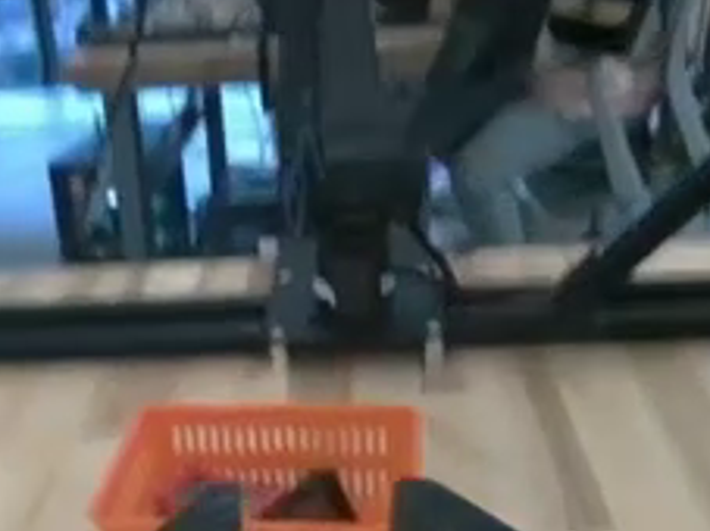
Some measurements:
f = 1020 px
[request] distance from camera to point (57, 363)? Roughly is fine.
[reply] 0.73 m
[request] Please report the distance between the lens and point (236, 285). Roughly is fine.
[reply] 0.84 m
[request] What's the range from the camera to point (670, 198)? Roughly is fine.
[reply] 0.69 m
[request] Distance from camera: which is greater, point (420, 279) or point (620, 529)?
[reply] point (420, 279)
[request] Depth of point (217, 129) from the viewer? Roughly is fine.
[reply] 2.84 m
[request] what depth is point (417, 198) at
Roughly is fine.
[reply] 0.71 m
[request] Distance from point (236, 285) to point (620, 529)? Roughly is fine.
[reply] 0.41 m
